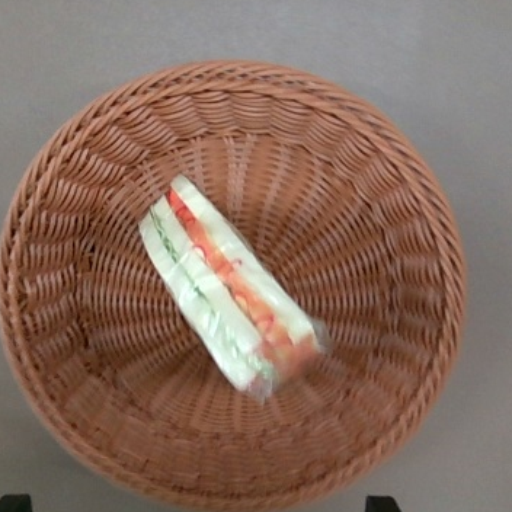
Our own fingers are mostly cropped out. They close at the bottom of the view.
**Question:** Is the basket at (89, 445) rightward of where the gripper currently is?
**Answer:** no

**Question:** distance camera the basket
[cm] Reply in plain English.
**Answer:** The basket has a depth from the camera of 38 centimetres.

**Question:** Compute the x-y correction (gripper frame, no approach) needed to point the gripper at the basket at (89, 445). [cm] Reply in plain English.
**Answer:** The in-plane displacement from the gripper axis to the basket at (89, 445) amounts to 9 centimetres left and 7 centimetres down.

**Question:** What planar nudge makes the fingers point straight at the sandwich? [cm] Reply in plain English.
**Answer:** Getting the TCP in line with the sandwich takes 1 centimetre to the right and 5 centimetres up.

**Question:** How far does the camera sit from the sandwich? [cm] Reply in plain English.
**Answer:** The distance between the lens and the sandwich is 30 centimetres.

